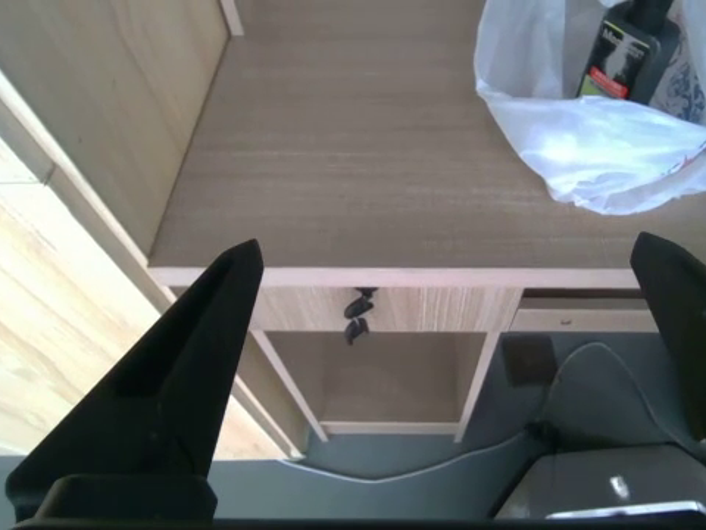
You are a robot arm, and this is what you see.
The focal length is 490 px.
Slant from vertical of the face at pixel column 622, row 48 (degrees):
0
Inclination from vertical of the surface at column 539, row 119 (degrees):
27
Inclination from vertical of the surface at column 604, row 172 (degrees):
26
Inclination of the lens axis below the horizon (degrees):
55
